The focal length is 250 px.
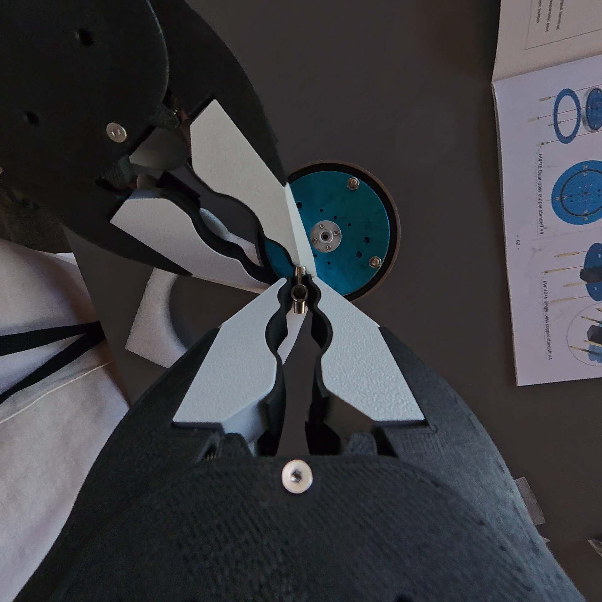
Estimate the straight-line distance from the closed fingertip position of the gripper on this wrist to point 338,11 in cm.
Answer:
18.0

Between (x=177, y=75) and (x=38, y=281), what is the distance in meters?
0.231

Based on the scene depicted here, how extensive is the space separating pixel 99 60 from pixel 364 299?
17.5cm

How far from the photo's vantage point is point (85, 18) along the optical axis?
7.1 cm

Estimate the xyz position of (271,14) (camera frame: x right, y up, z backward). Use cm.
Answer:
(-2.0, 19.4, -17.1)

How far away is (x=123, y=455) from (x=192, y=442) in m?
0.015

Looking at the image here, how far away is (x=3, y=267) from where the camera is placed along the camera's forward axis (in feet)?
0.669

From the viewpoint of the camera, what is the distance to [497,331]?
0.608 ft

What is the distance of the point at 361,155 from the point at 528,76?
0.361 feet

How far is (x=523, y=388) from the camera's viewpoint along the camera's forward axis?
0.189 m

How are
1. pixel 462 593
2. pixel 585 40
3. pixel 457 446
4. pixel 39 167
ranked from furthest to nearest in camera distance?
1. pixel 585 40
2. pixel 39 167
3. pixel 457 446
4. pixel 462 593

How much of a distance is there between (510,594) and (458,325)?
17.5 centimetres

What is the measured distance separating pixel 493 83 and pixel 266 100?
15.0 centimetres

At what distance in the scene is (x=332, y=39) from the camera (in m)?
0.169

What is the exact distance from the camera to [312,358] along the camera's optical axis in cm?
20.3

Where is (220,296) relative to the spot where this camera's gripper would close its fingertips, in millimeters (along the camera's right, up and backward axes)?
(-63, -9, -50)

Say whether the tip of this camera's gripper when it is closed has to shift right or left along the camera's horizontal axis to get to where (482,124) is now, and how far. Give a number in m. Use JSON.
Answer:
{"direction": "right", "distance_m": 0.122}

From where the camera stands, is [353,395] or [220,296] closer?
[353,395]

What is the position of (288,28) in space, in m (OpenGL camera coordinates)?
(-0.008, 0.185, -0.171)

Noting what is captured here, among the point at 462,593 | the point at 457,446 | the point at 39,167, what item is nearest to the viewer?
the point at 462,593

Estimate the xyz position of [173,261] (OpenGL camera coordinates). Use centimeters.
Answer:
(-6.2, 1.9, -12.3)

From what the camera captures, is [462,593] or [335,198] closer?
[462,593]

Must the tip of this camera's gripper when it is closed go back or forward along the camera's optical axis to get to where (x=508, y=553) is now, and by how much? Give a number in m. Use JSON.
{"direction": "back", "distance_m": 0.112}

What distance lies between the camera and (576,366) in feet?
0.598

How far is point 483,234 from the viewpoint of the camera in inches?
6.98

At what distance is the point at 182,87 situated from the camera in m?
0.088

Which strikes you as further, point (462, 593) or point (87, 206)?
point (87, 206)
